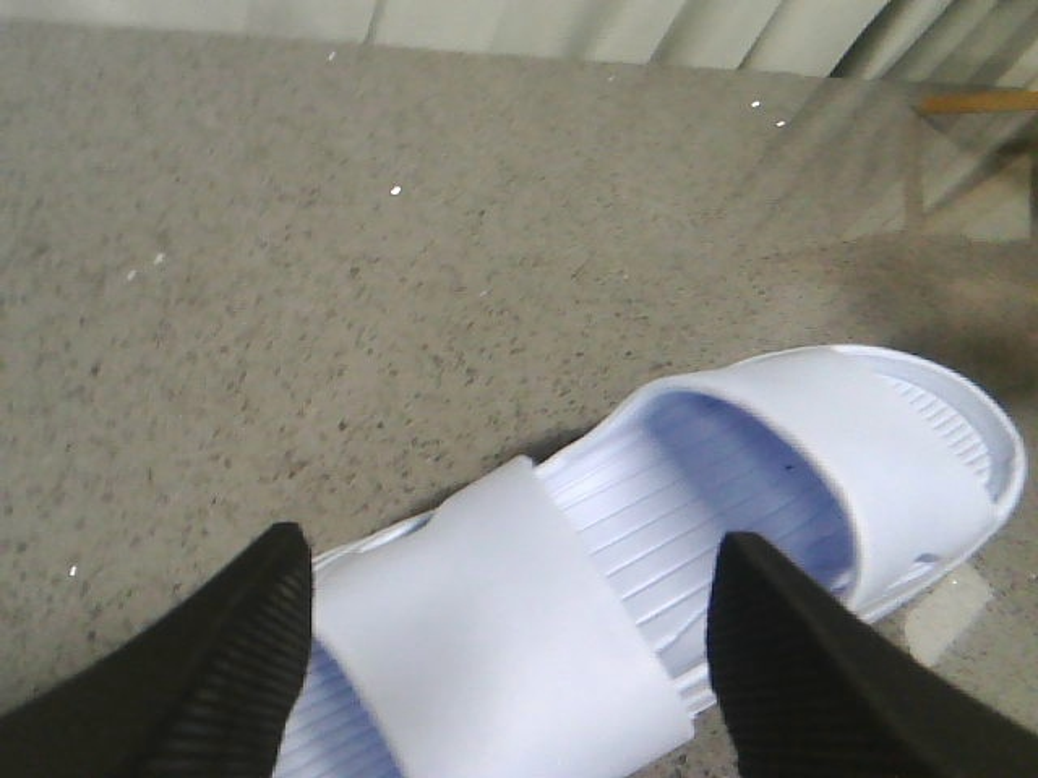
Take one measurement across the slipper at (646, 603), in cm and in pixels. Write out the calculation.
Actual size ≈ 8.7 cm
Endpoints: (565, 448), (702, 709)
Size in the image = √((702 − 565)² + (709 − 448)²) = 295 px
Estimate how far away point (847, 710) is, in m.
0.076
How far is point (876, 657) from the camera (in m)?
0.082
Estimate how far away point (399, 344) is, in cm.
32.8
